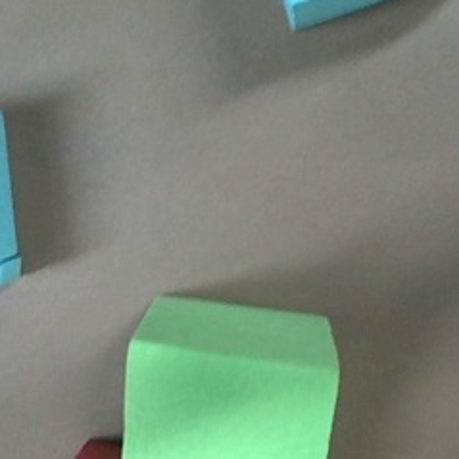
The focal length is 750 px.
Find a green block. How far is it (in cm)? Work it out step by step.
Pixel: (233, 383)
Endpoints: (125, 415), (327, 443)
Apparent size = √((327 - 125)² + (443 - 415)²) = 204 px
True size ≈ 5.7 cm
Depth = focal length × true size / apparent size = 750 × 5.7 / 204 = 21.0 cm
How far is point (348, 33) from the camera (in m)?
0.24
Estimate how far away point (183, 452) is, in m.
0.21
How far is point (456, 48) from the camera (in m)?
0.23
